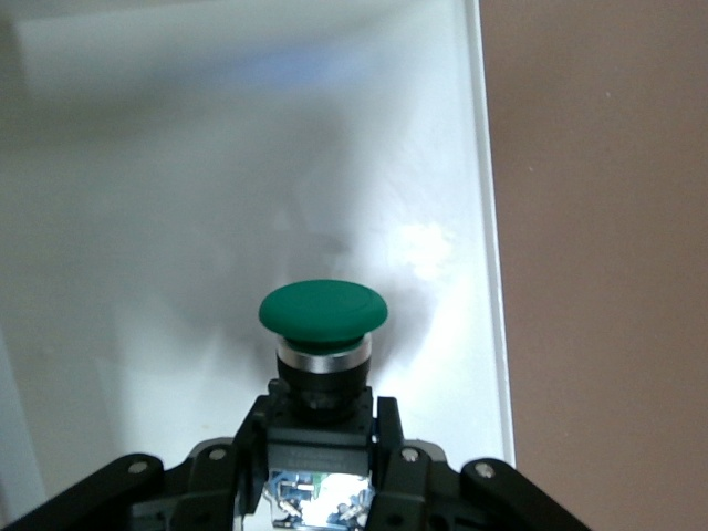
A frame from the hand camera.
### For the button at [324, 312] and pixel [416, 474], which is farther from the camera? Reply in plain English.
The button at [324, 312] is further.

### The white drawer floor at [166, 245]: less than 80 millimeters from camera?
Nope.

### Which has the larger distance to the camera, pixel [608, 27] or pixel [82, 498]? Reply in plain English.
My answer is pixel [608, 27].

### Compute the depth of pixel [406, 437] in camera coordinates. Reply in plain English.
It's about 222 millimeters away.

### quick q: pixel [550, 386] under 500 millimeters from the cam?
Yep.

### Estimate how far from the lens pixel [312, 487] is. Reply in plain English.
Pixel [312, 487] sits about 130 millimeters away.

